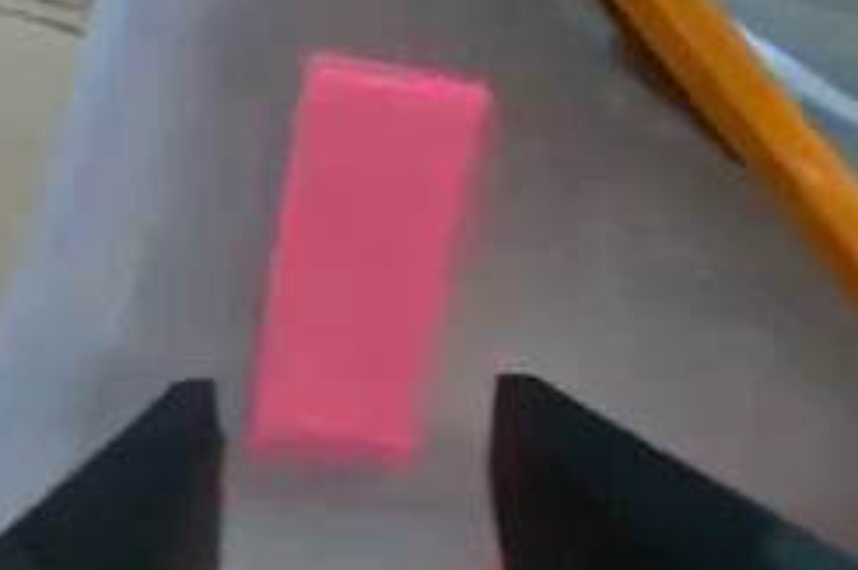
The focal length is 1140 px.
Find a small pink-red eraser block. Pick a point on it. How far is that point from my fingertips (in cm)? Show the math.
Where the fingertips would meet: pixel (373, 428), depth: about 10.9 cm
Small pink-red eraser block: pixel (386, 152), depth: about 12.5 cm
Ahead = object depth - fingertip depth = 12.5 - 10.9 = 1.6 cm
Right of the fingertips: about 0.3 cm
Down from the fingertips: about -2.8 cm
Total distance = sqrt(ahead^2 + right^2 + down^2) = sqrt(1.6^2 + 0.3^2 + (-2.8)^2) = 3.2 cm
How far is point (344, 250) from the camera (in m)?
0.127
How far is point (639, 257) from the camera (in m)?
0.136
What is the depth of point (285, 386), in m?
0.130
